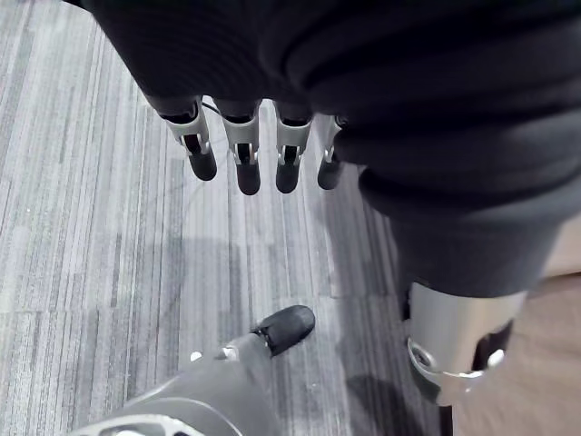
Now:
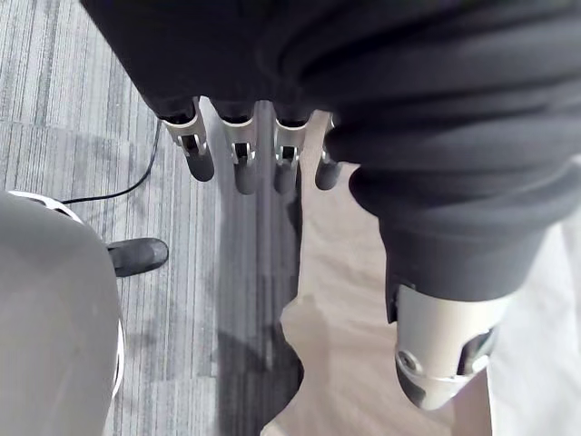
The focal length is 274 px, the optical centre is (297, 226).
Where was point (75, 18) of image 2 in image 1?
hidden
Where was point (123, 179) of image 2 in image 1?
hidden
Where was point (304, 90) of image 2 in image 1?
on the gripper
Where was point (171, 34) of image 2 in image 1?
on the gripper
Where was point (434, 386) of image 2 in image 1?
on the gripper
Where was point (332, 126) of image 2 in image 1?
on the gripper
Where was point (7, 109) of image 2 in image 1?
hidden
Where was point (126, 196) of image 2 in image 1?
hidden
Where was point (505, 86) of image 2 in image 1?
on the gripper
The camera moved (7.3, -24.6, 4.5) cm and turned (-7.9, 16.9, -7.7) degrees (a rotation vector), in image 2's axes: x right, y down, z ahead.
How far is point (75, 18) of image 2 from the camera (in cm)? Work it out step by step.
In image 1: hidden, so can't triangulate
Depth by eye ≈ 55.5 cm
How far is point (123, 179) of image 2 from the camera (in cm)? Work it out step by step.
In image 1: hidden, so can't triangulate
Depth by eye ≈ 54.7 cm
